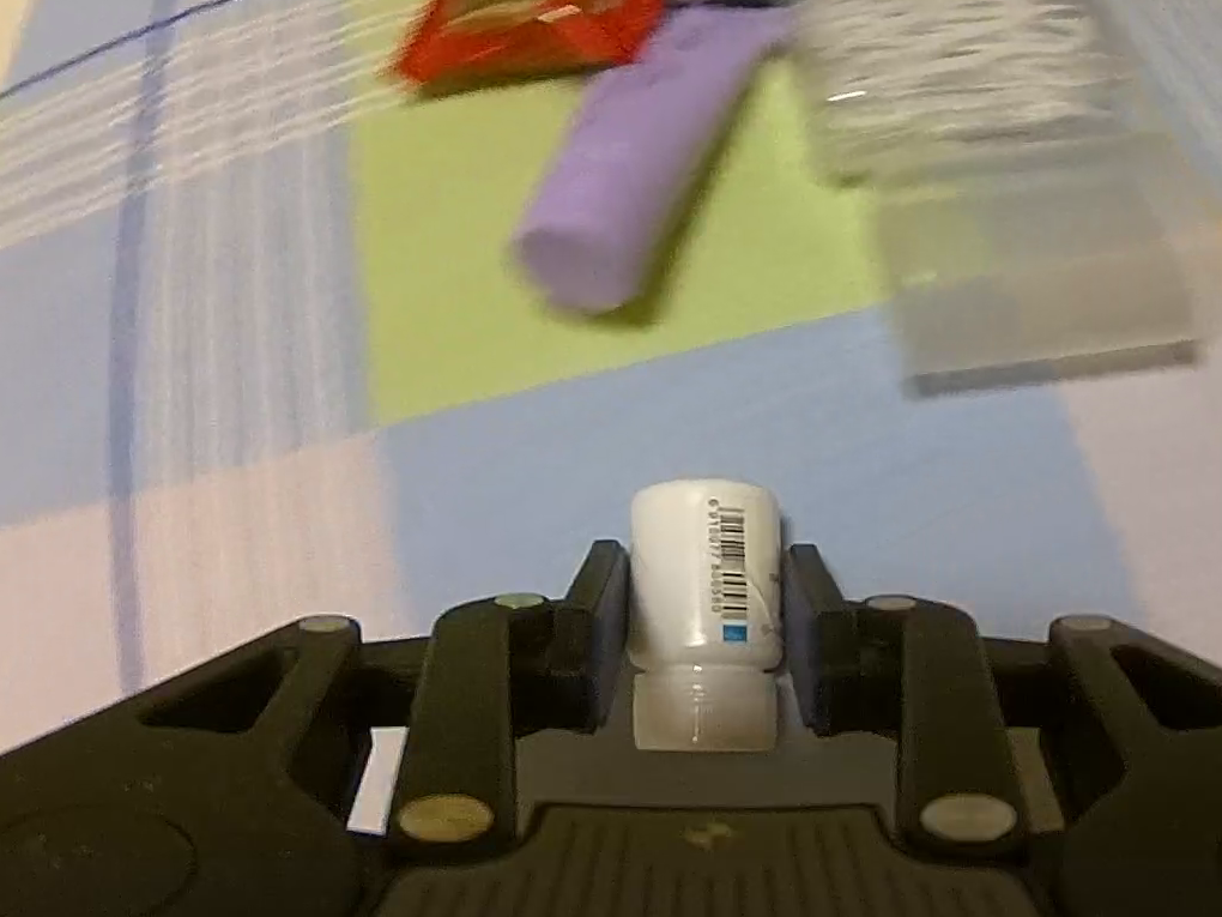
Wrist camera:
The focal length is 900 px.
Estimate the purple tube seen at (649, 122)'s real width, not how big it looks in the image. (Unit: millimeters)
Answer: 30 mm
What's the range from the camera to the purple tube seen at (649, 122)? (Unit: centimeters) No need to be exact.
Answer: 20 cm
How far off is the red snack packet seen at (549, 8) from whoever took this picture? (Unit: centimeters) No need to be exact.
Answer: 21 cm
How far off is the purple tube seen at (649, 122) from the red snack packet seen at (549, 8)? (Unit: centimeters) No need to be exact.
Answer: 4 cm
